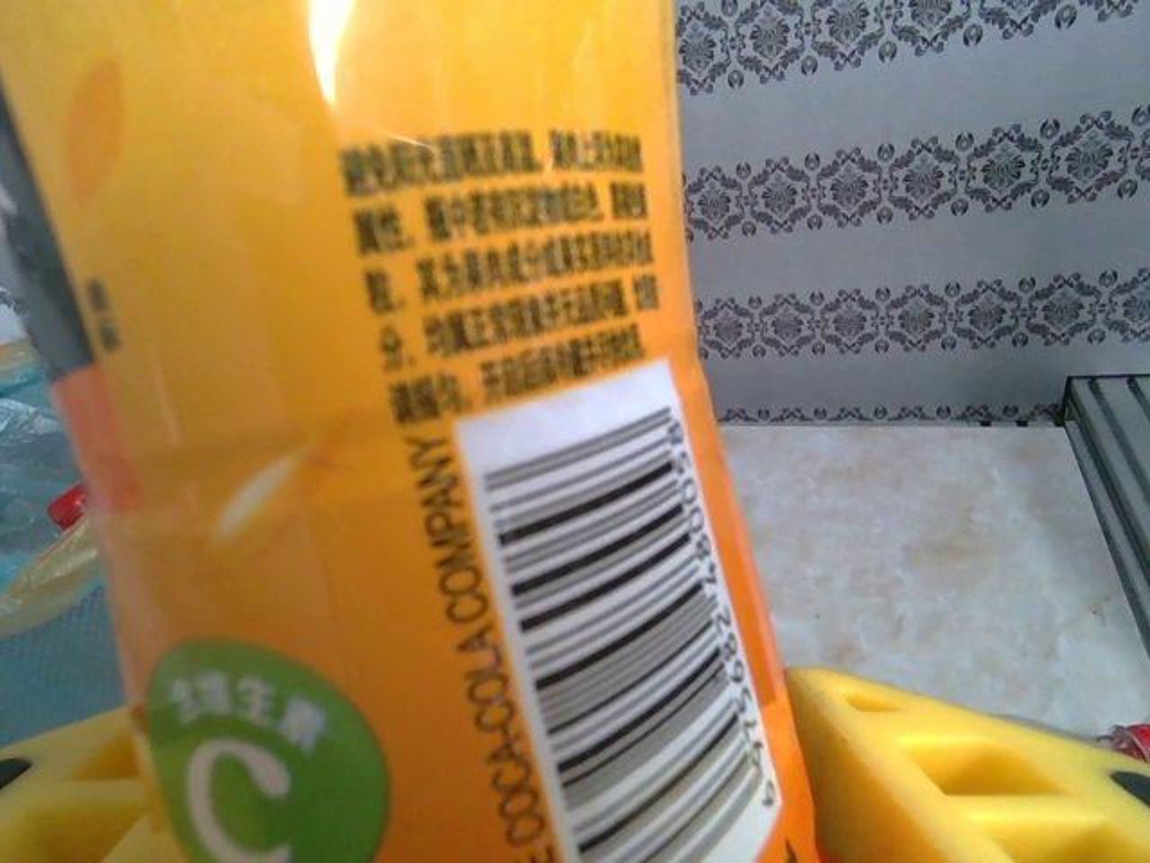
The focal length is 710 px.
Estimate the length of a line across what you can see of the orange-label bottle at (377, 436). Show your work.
Actual size: about 5.4 cm
Endpoints: (89, 487), (704, 379)
Apparent size = sqrt((704 - 89)^2 + (487 - 379)^2) = 624 px
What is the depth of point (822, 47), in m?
0.569
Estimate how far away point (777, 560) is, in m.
0.556
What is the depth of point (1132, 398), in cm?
61.5
